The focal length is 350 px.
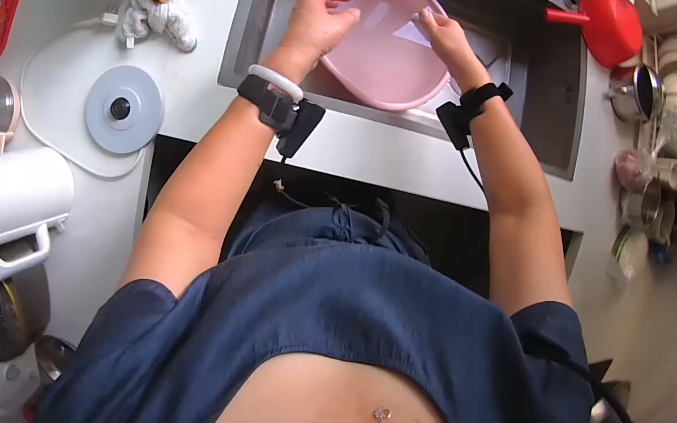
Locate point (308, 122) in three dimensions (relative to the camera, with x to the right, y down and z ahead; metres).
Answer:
(-0.033, -0.100, 0.383)

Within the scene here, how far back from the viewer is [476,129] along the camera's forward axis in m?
0.416

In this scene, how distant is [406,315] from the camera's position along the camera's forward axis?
248 millimetres

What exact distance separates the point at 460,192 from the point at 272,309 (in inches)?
17.78

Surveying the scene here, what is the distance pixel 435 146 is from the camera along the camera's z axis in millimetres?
560

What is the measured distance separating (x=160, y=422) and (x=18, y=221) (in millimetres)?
654

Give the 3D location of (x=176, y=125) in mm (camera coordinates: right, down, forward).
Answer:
(-258, -134, 500)

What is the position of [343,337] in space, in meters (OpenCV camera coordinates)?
(0.005, 0.088, 0.233)

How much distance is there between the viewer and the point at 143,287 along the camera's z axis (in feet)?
0.733

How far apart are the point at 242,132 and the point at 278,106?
0.044 metres

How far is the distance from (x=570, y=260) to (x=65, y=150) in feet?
3.669

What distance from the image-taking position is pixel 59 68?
17.13 inches

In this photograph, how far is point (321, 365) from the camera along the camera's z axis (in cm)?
21.2

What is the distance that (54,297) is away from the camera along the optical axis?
0.506 meters

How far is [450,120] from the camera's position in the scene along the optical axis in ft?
1.498

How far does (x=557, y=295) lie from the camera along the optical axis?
0.268 meters

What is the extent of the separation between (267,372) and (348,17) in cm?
36.2
